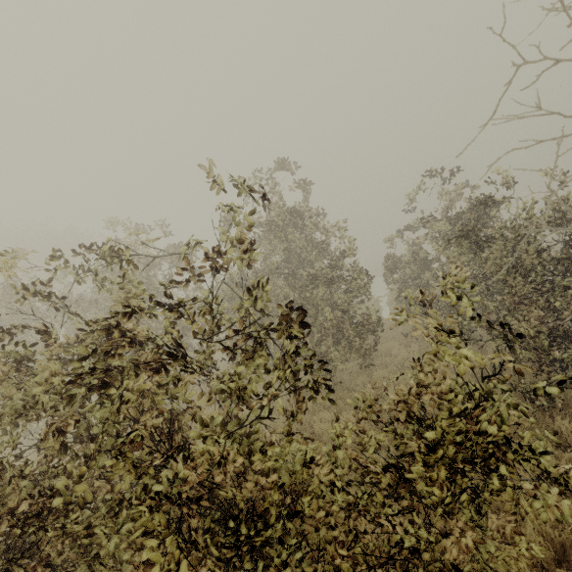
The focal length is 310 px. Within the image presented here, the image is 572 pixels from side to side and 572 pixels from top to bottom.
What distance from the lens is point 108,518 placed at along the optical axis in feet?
9.24

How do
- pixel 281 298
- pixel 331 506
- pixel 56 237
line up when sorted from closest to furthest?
pixel 331 506 → pixel 281 298 → pixel 56 237

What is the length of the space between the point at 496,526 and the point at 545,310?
5287mm

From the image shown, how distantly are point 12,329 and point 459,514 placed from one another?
4541mm

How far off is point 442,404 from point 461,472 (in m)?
0.50

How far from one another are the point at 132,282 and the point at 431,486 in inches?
111

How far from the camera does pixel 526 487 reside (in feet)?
5.44

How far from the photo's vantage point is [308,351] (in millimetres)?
2714

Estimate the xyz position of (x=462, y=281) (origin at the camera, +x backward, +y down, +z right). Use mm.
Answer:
(-1848, -28, 1022)

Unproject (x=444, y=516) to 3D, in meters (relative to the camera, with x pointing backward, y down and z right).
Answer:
(-1.67, 1.19, 0.81)

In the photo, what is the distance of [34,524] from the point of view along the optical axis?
232 centimetres

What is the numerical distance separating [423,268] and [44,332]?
10.3m

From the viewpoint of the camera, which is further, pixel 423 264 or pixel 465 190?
pixel 465 190

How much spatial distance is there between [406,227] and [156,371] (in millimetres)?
10695

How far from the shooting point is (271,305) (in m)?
10.1

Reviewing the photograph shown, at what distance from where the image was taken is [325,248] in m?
9.11

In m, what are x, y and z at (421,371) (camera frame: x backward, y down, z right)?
(-2.27, 0.61, 0.96)

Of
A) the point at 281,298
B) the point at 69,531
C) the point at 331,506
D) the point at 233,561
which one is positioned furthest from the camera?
the point at 281,298

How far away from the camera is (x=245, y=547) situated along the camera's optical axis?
1.50 meters

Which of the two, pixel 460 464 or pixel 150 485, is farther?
pixel 150 485

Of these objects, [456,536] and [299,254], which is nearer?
[456,536]

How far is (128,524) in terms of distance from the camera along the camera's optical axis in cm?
206
